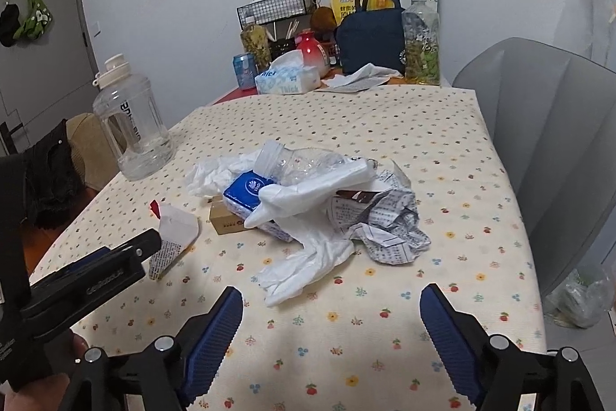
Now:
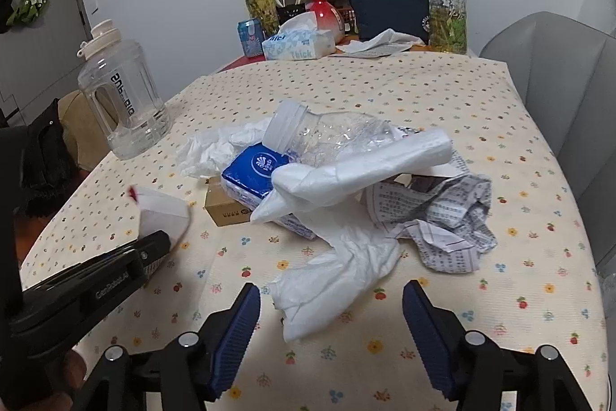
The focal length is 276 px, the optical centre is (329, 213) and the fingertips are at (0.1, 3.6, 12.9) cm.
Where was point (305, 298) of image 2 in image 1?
[281, 278]
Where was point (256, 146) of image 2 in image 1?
[249, 173]
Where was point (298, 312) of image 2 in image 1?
[276, 289]
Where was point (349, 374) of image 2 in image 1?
[313, 336]
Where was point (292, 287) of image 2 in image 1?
[272, 272]
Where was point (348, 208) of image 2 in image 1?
[314, 217]
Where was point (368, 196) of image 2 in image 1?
[329, 209]
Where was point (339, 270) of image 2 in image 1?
[305, 259]
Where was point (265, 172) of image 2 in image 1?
[255, 192]
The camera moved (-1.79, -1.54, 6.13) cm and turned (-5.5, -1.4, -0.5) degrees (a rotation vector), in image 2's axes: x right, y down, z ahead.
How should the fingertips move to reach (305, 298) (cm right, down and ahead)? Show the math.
In image 1: (281, 278)
Lens distortion: small
Without the rotation = (281, 278) rotated by (5.5, 1.4, 0.5) degrees = (288, 250)
Parallax in y = 250 - 298 = -48 px
Pixels from centre = 250 - 213 = 37 px
Depth = (focal length * move down - pixels from centre * move ahead) / parallax = (276 * (-1.54) - 37 * 6.13) / (-48) = (-425.04 - 226.81) / (-48) = -651.85 / (-48) = 13.6 cm
Right of the camera = (x - centre x) * depth / focal length = (305 - 329) * 13.6 / 276 = -1.2 cm
Down from the camera = (y - centre y) * depth / focal length = (298 - 213) * 13.6 / 276 = 4.2 cm
Offset = (right, down, depth) - fingertips = (-1.2, 4.2, 13.6) - (0.1, 3.6, 12.9) = (-1.3, 0.6, 0.7) cm
Would the fingertips close on that exact spot? yes
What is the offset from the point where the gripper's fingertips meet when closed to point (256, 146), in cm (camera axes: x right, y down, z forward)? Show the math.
In image 1: (249, 173)
Lens distortion: small
Without the rotation = (249, 173) rotated by (5.5, 1.4, 0.5) degrees = (255, 145)
Parallax in x = 255 - 256 = -1 px, too small to triangulate
Depth by eye ≈ 19.1 cm
Right of the camera ≈ -5.3 cm
Down from the camera ≈ -4.8 cm
Offset = (right, down, depth) - fingertips = (-5.3, -4.8, 19.1) - (0.1, 3.6, 12.9) = (-5.4, -8.4, 6.2) cm
Would the fingertips close on that exact spot? no
